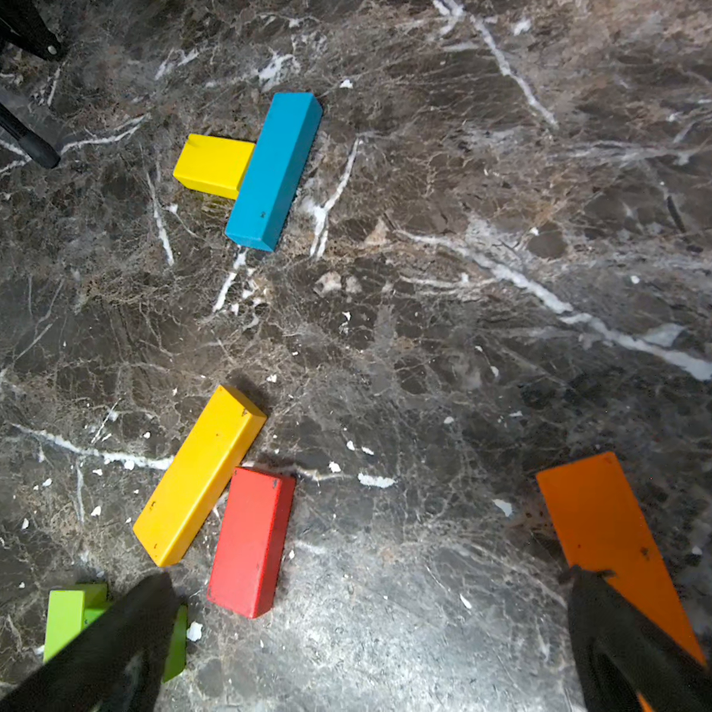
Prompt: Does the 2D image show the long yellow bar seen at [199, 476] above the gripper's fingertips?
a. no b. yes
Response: b

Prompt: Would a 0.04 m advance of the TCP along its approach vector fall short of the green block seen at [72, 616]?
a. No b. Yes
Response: b

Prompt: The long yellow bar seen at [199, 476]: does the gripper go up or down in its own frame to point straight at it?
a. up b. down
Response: b

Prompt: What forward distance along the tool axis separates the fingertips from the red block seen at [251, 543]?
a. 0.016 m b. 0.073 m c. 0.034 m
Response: b

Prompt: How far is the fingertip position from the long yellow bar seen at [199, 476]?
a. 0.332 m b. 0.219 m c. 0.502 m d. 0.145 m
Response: d

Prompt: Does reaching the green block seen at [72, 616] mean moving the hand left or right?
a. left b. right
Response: a

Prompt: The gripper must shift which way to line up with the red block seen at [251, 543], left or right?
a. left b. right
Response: a

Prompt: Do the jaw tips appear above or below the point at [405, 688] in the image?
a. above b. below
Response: a

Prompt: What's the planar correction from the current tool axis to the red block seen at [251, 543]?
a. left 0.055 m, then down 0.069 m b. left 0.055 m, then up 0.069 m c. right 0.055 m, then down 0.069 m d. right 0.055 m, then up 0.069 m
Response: a

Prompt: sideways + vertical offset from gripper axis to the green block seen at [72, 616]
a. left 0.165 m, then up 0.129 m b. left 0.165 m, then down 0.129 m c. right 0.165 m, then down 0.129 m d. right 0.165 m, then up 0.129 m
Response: b

